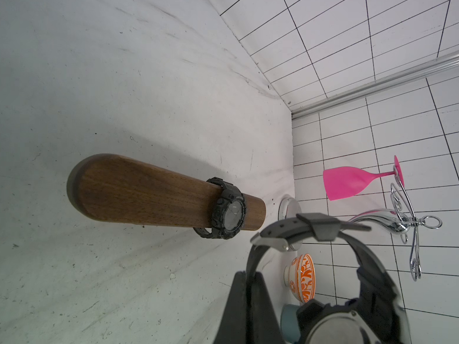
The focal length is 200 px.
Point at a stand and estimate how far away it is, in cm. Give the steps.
Pixel: (143, 199)
Endpoints: (68, 177), (211, 214)
Apparent size = sqrt((211 - 68)^2 + (214 - 177)^2) = 148 px
Actual size ≈ 13.2 cm
Depth = focal length * actual size / apparent size = 200 * 13.2 / 148 = 17.8 cm
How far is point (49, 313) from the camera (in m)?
0.17
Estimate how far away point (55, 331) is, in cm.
16.9
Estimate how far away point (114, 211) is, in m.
0.15
